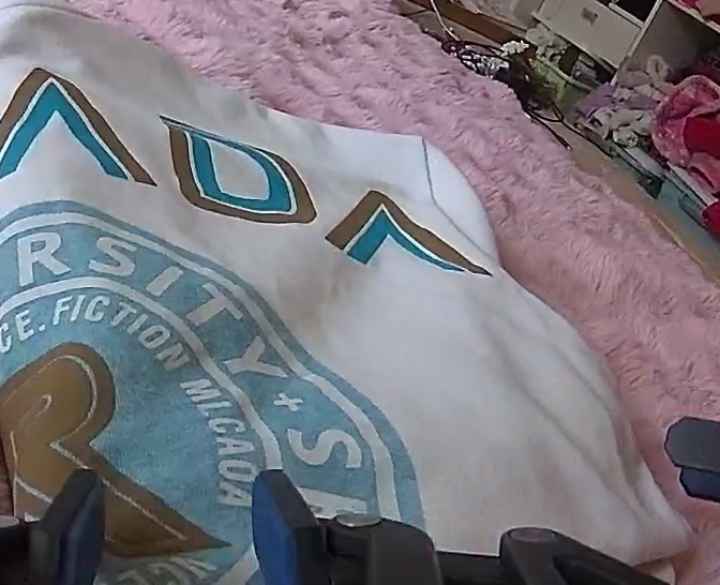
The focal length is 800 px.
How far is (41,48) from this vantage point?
0.335 m

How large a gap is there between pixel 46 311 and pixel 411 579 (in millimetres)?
153

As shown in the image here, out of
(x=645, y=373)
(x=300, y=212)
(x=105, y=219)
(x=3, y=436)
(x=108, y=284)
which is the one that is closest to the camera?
(x=3, y=436)

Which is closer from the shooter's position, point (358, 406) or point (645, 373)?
point (358, 406)

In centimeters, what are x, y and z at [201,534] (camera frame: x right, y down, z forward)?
(-3.3, 5.3, 16.8)

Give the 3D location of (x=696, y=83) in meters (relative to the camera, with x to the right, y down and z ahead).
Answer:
(1.038, -0.611, 2.206)

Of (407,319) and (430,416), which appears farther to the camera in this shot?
(407,319)

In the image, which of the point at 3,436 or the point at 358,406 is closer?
the point at 3,436

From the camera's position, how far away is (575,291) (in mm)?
486

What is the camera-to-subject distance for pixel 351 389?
0.770ft

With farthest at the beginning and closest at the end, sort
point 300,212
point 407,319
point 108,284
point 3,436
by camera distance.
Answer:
point 300,212 > point 407,319 > point 108,284 > point 3,436

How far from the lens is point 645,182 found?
2.247 meters

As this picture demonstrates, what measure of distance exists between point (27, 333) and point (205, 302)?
0.178ft

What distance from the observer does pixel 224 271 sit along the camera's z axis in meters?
0.256

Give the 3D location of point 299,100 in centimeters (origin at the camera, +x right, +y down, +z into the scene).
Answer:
(-3.8, -12.9, 53.0)

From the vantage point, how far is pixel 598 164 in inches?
49.60

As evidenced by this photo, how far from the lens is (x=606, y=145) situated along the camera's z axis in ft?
7.603

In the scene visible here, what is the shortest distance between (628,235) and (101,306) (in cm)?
58.0

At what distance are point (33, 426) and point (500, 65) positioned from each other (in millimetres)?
1338

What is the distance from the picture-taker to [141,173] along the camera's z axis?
28.6cm

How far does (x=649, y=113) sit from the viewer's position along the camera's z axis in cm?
228.9

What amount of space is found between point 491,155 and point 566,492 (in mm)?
427

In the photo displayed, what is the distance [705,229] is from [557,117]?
0.913 meters
